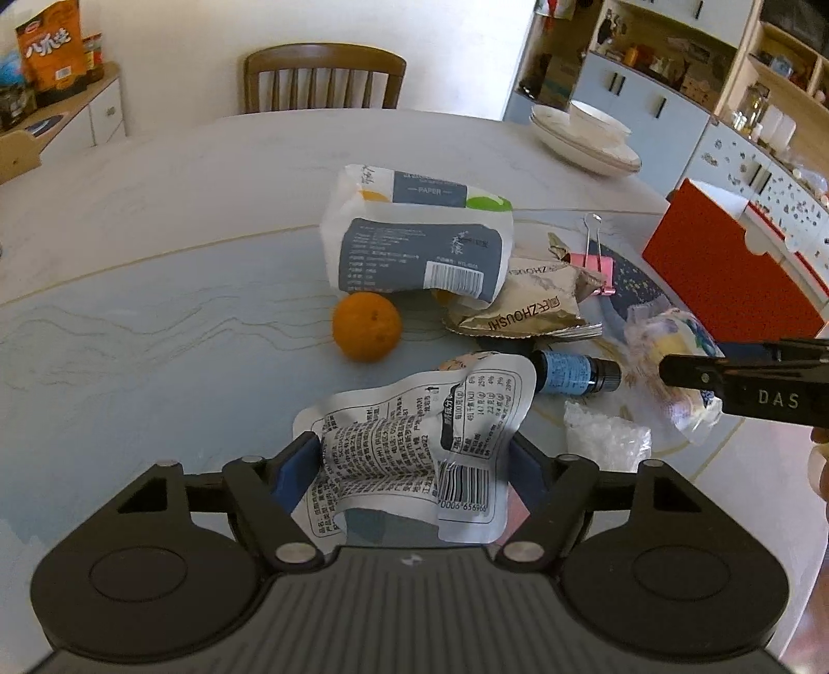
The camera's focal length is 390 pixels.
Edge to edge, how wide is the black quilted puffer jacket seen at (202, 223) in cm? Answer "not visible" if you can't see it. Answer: not visible
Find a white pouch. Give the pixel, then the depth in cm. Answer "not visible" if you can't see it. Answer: (415, 441), 12.0 centimeters
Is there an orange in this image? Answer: Yes.
